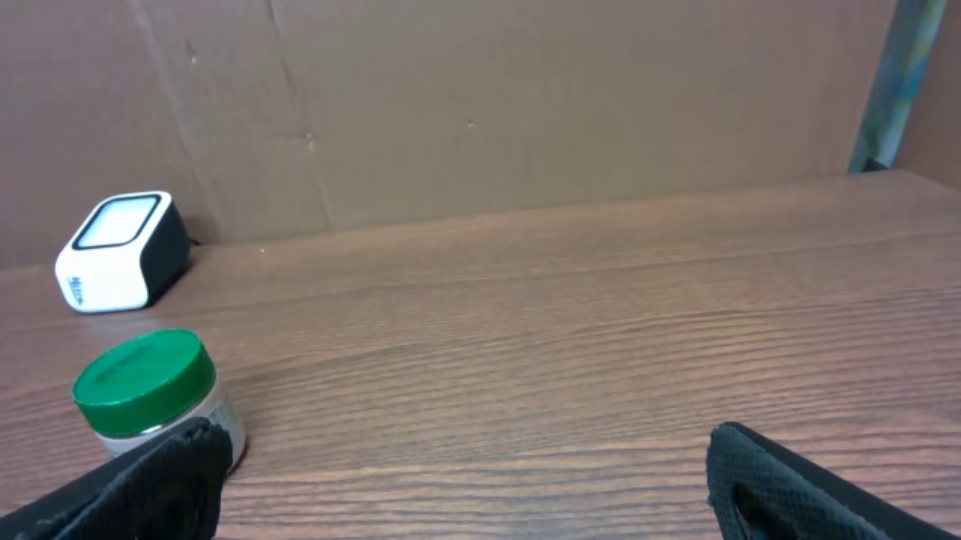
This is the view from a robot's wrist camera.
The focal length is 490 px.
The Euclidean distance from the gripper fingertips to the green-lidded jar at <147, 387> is 24.2 cm.
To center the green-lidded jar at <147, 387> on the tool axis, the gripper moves 17.7 cm to the left and 9.4 cm down.
